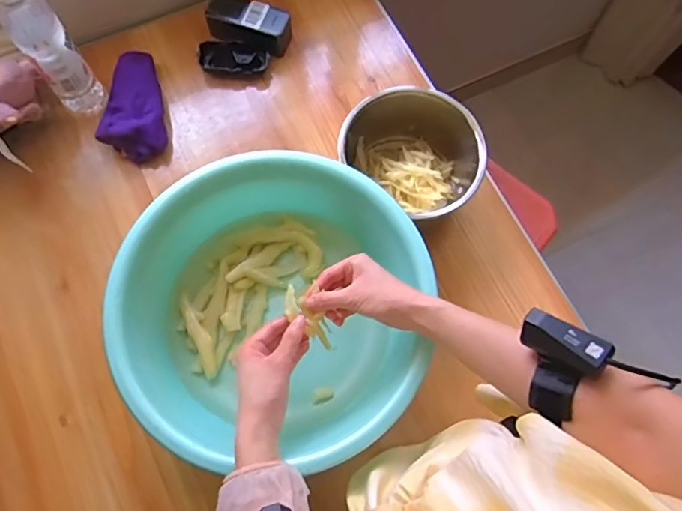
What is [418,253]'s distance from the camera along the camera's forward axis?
61.5 cm

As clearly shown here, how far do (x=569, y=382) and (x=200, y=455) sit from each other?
37.3 centimetres

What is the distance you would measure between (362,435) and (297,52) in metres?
0.625

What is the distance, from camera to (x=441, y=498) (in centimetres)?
38.1

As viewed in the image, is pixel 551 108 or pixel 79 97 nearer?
pixel 79 97

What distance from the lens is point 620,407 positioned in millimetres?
411

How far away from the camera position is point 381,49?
0.854m

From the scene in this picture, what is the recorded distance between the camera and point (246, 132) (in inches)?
31.39

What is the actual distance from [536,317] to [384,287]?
0.556ft

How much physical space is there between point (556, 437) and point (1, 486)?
658mm

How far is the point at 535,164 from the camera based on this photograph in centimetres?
202.2

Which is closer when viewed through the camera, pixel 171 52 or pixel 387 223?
pixel 387 223

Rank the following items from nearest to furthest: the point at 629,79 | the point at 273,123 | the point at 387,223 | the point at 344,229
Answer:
the point at 387,223
the point at 344,229
the point at 273,123
the point at 629,79

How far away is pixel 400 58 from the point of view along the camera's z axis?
84.4cm

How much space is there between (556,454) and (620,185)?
71.61 inches

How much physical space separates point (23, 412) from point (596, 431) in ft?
2.218

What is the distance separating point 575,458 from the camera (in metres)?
0.341

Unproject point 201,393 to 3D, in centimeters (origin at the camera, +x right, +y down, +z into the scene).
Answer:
(-18.3, 18.2, 66.4)

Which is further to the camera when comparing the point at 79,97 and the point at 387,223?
the point at 79,97

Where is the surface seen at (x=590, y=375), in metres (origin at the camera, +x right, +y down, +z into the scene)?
(0.209, 0.100, 0.420)

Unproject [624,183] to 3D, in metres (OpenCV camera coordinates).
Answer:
(1.062, -0.268, 1.884)

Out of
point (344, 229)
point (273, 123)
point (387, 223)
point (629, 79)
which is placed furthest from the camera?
point (629, 79)

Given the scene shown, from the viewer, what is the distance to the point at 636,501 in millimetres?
286
